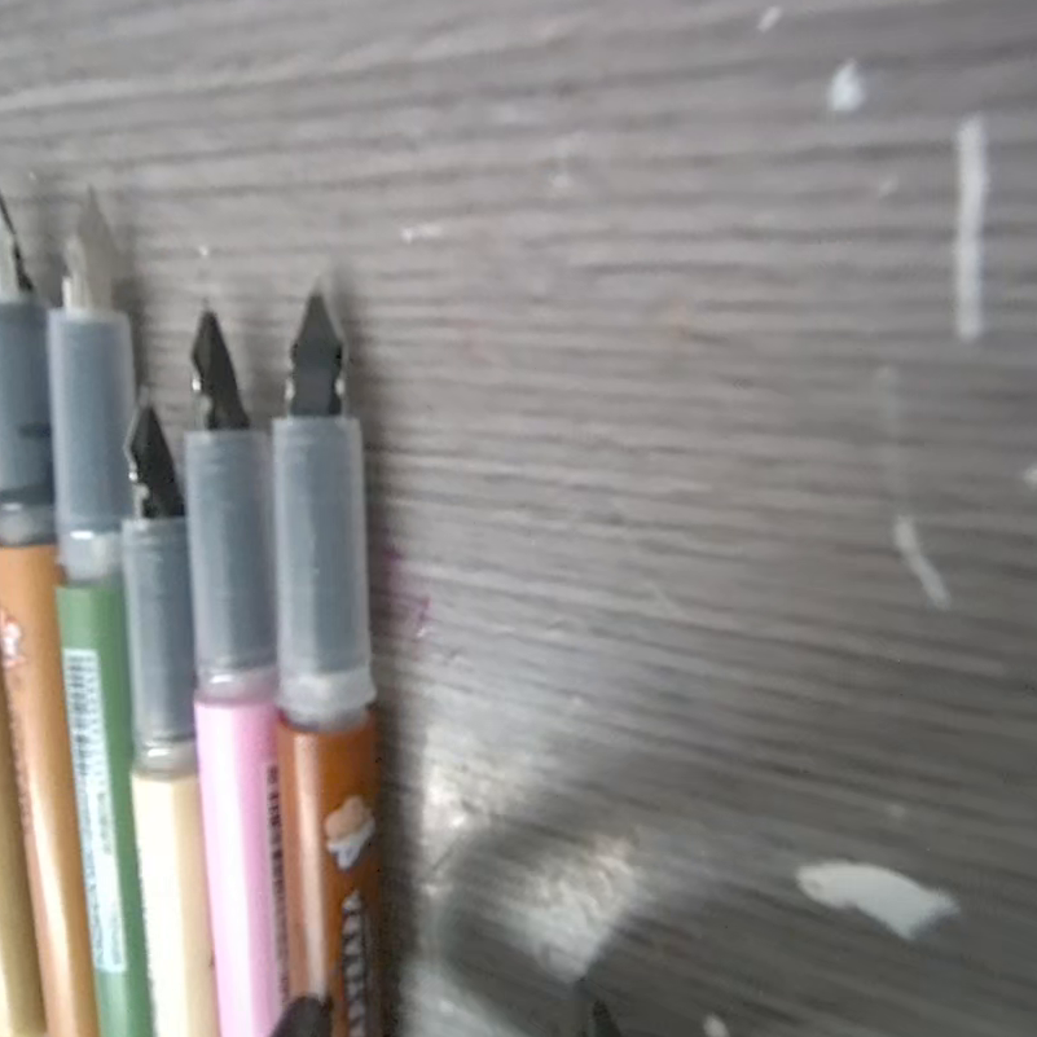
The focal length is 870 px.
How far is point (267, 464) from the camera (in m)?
0.105
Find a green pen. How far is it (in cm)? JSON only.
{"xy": [86, 326], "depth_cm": 11.0}
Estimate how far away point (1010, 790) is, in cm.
7.6
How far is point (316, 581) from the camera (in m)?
0.100
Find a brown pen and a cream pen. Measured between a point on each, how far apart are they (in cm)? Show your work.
Brown pen: pixel (319, 461), depth ≈ 9.9 cm
Cream pen: pixel (156, 531), depth ≈ 10.8 cm
Difference across the image ≈ 2.3 cm
Depth difference = 10.8 − 9.9 = 0.9 cm
Total distance = √(difference across the image² + depth difference²) = √(2.3² + 0.9²) = 2.5 cm
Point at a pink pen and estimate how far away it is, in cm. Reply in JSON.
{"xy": [224, 446], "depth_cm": 10.4}
